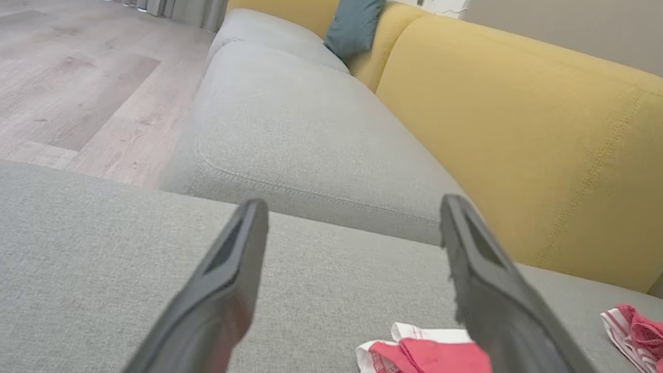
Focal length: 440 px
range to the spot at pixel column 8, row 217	352 millimetres.
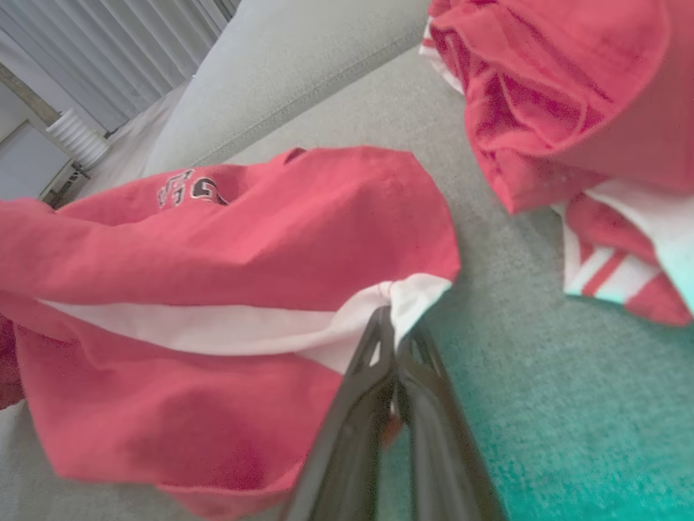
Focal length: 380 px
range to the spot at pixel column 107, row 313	128 millimetres.
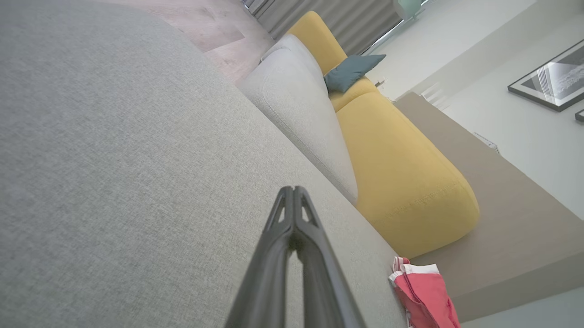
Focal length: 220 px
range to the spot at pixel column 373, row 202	850 millimetres.
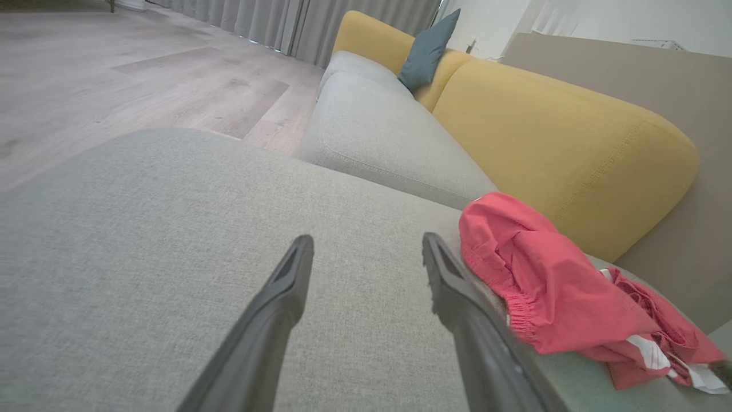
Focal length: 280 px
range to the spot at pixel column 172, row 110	1180 millimetres.
